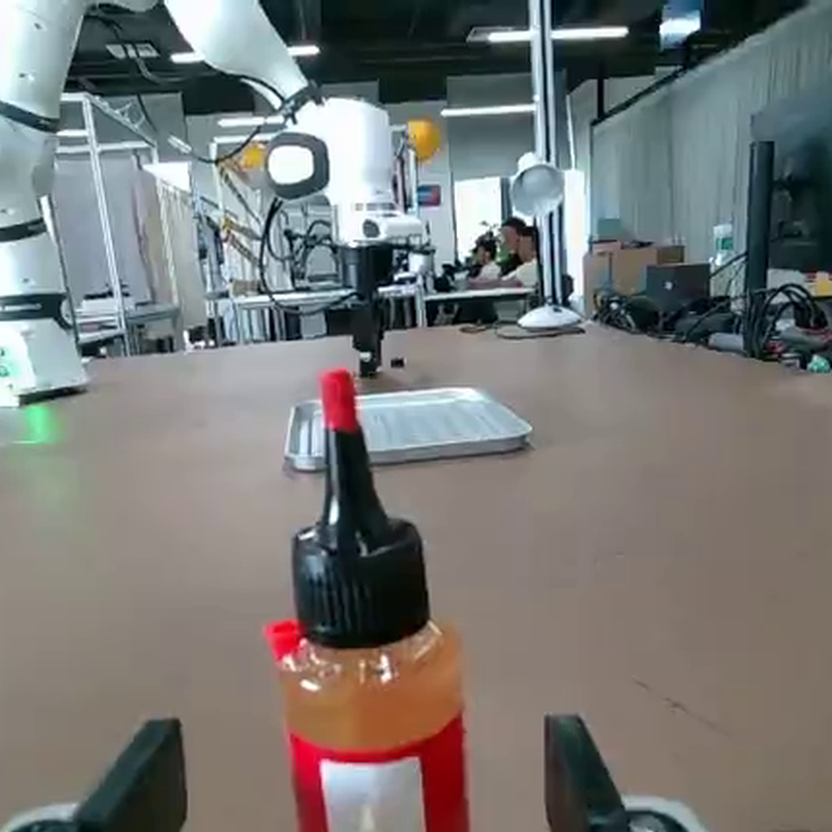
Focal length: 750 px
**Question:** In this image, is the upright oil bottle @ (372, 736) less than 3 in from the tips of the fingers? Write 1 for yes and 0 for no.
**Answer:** 1

